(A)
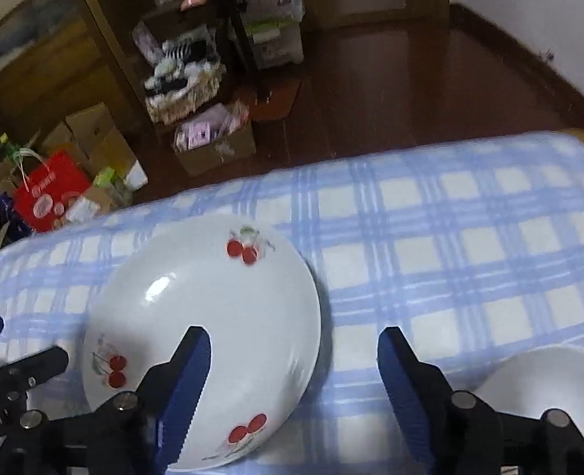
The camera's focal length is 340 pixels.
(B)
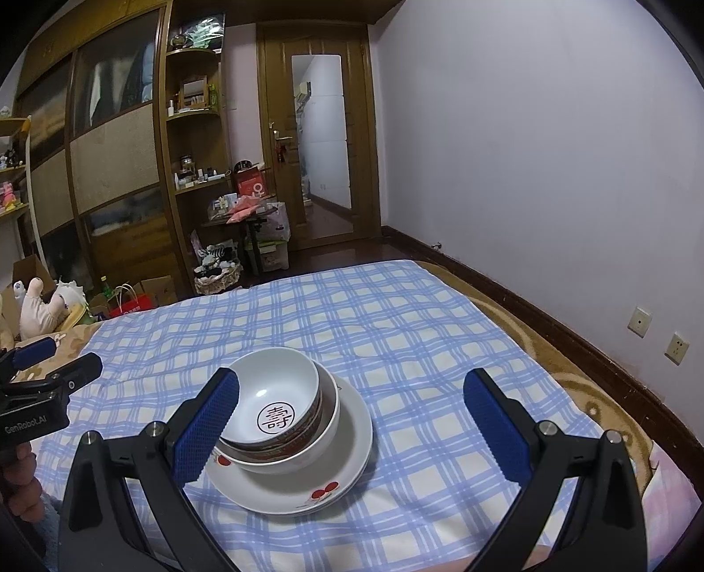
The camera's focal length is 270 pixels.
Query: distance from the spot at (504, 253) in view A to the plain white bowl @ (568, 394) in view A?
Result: 11.0 cm.
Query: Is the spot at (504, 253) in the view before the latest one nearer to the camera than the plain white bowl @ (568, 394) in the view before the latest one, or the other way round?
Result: The plain white bowl @ (568, 394) in the view before the latest one.
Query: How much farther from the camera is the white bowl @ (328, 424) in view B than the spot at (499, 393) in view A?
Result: 8.1 cm.
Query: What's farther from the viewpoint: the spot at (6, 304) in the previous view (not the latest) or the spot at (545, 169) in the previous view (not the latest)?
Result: The spot at (6, 304) in the previous view (not the latest).
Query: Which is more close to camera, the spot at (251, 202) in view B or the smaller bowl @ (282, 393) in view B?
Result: The smaller bowl @ (282, 393) in view B.
